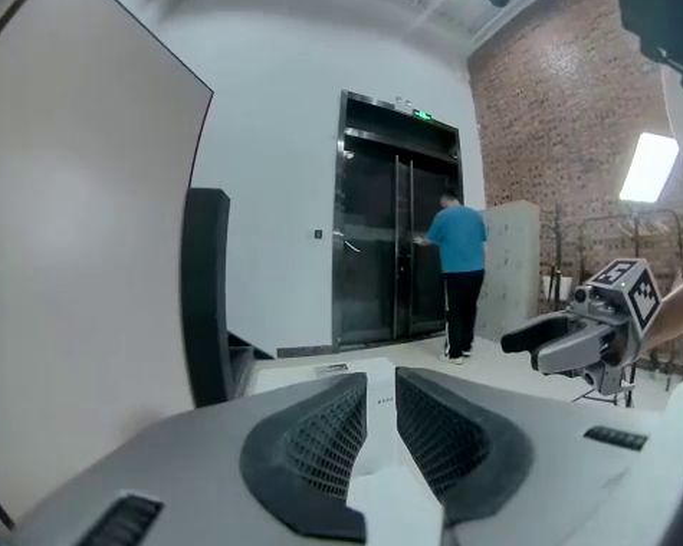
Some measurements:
(1) I'd like the distance from the camera to the spot at pixel (541, 240). Answer in meters. Answer in JSON.
Solution: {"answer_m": 2.01}
(2) Tell me the distance from the camera to the spot at pixel (539, 276). Answer in meters. Answer in JSON.
Solution: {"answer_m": 2.04}
(3) distance from camera to the spot at pixel (498, 112)? Answer in meters. Answer in JSON.
Solution: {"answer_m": 2.37}
(4) Let me know the depth of the spot at pixel (329, 191). Answer in meters. Answer in JSON.
Solution: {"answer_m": 2.36}
(5) Find the real distance, not the image one, between the spot at pixel (390, 68) and the spot at pixel (498, 112). Answer in meters. Answer in JSON.
Solution: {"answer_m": 1.84}
(6) What's the distance to the spot at pixel (390, 68) from the camera position? Answer in meters. Answer in JSON.
Solution: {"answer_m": 2.43}
(7) What's the z-distance of the spot at pixel (335, 89) from the camera? Answer in meters. Answer in JSON.
Solution: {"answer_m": 2.29}
(8) How far away does the spot at pixel (345, 78) sit from the point where this was shot? Answer in meters. Answer in JSON.
Solution: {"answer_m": 2.30}
